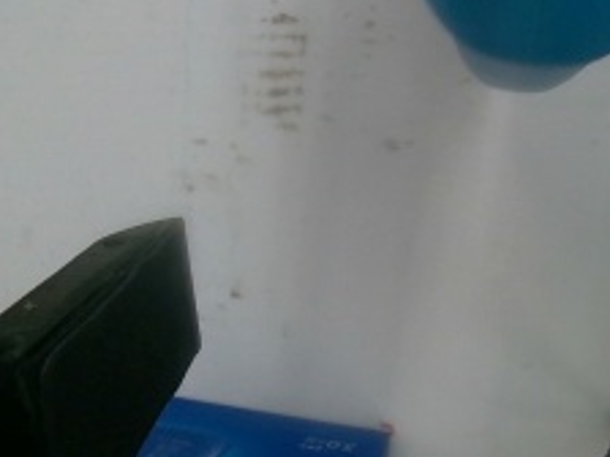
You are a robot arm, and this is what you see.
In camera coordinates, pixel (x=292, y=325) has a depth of 15.8in.
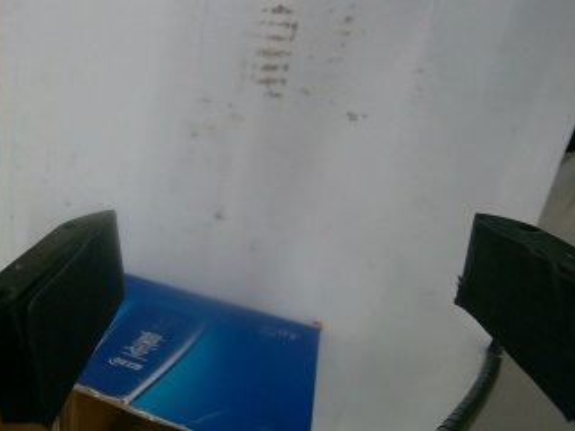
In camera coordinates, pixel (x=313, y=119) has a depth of 12.9in.
